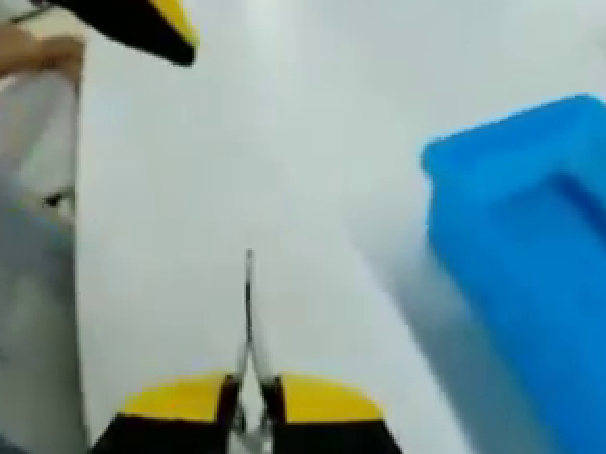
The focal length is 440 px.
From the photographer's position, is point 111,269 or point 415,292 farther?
point 111,269

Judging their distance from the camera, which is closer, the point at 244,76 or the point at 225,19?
the point at 244,76

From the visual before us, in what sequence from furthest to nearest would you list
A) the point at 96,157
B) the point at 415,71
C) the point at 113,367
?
the point at 415,71 > the point at 96,157 > the point at 113,367

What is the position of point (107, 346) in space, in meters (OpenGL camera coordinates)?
(-0.092, -0.061, -0.193)

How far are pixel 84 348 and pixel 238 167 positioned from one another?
0.478 feet

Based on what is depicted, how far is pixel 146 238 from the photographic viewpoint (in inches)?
9.49

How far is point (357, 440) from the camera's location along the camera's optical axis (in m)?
0.078

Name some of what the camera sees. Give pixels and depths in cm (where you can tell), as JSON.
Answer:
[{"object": "table", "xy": [263, 107], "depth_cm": 32.1}, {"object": "tweezers", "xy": [246, 325]}]

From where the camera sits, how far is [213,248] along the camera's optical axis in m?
0.232

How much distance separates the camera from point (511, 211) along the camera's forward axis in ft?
0.729

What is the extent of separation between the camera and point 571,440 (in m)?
0.129

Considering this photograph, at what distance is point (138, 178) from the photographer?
279 millimetres

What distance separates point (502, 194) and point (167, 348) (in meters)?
0.187

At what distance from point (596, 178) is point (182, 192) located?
0.816 feet

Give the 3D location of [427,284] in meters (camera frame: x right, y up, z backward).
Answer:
(0.059, -0.028, -0.203)

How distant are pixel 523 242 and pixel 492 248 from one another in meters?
0.068

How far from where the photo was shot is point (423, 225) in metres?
0.227

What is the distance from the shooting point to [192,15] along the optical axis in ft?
1.610
